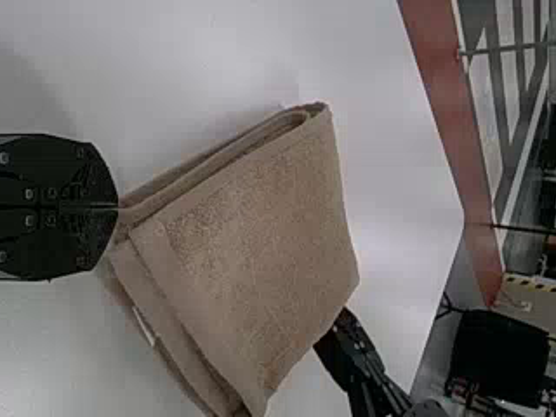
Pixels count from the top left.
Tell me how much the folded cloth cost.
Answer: Can't tell from the photo
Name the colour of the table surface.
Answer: White
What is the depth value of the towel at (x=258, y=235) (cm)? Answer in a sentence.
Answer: Relative to the camera, the towel at (x=258, y=235) sits at a depth of 25.7 cm.
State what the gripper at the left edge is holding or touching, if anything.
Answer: The corner of a folded towel
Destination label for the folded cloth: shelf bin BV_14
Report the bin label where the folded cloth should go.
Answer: The folded cloth should go to shelf bin BV_14.
